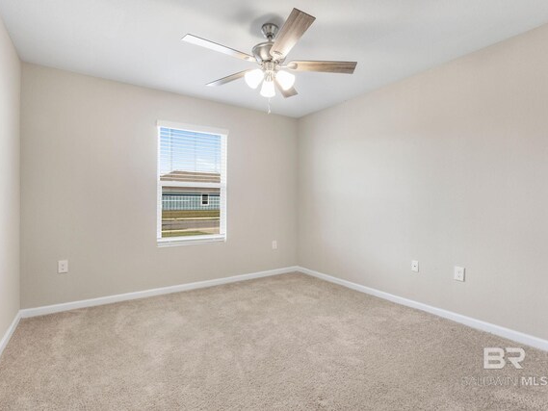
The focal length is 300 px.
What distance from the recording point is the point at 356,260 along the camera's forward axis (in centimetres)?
360

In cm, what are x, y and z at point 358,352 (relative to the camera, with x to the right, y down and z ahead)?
(59, 103, 211)

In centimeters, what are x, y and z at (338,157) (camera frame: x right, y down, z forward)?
(82, -62, 385)

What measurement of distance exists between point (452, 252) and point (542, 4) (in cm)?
187

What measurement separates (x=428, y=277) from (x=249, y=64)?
2620mm

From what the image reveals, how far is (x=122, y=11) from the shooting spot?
1.98 meters

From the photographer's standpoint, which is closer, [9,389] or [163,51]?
[9,389]

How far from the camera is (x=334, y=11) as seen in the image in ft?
6.49

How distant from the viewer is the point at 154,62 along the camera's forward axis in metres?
2.68

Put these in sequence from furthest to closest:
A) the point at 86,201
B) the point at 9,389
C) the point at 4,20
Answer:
the point at 86,201
the point at 4,20
the point at 9,389

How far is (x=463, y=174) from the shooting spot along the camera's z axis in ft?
8.54

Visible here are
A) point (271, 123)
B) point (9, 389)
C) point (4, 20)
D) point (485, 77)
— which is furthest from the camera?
point (271, 123)

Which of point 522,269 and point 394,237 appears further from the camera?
point 394,237

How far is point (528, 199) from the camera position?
7.32 feet

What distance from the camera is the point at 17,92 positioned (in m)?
2.57

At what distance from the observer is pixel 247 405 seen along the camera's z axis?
1.56 m

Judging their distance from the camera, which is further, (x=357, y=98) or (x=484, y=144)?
(x=357, y=98)

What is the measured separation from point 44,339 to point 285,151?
3382mm

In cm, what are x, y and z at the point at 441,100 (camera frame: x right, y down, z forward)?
(153, -96, 276)

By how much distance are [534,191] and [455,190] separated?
0.55 metres

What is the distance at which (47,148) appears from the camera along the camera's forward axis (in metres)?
2.78

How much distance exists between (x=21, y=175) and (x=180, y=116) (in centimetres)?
163

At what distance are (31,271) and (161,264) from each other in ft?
3.80
